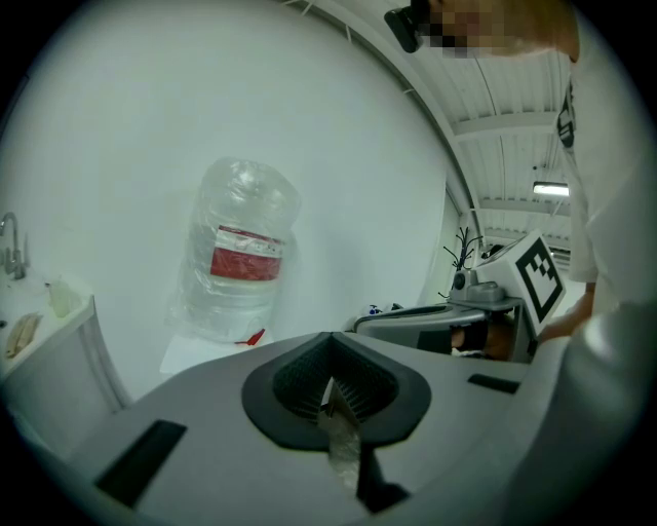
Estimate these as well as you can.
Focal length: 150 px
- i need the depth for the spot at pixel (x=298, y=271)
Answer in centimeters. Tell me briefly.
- The spot at pixel (x=298, y=271) is at a depth of 62.8 cm.
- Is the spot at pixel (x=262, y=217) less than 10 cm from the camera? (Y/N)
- N
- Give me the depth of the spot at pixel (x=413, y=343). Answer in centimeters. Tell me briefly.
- Looking through the camera, the spot at pixel (x=413, y=343) is about 9.7 cm away.
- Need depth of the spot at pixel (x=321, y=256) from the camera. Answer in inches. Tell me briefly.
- Measured from the camera, the spot at pixel (x=321, y=256) is 26.7 in away.
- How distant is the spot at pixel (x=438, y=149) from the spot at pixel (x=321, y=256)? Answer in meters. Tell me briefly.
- Going straight from the spot at pixel (x=321, y=256) to the spot at pixel (x=438, y=149) covers 1.779 m.
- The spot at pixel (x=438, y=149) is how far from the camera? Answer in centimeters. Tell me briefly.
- The z-distance from the camera to the spot at pixel (x=438, y=149) is 123.6 cm.
